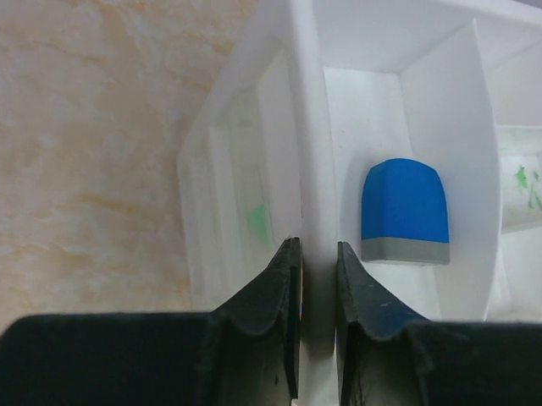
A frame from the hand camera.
1. Would moving the small blue block seen at <405, 215> left or right bring it to the horizontal centre of the image?
[A] left
[B] right
A
2. Is the gap between the gripper fingertips and the white plastic compartment tray seen at <479, 88> larger than 0.055 meters, measured in a straight line?
[A] No
[B] Yes
B
3. To get the white plastic compartment tray seen at <479, 88> to the small blue block seen at <405, 215>, which way does it have to go in the frame: down or up?
[A] down
[B] up
A
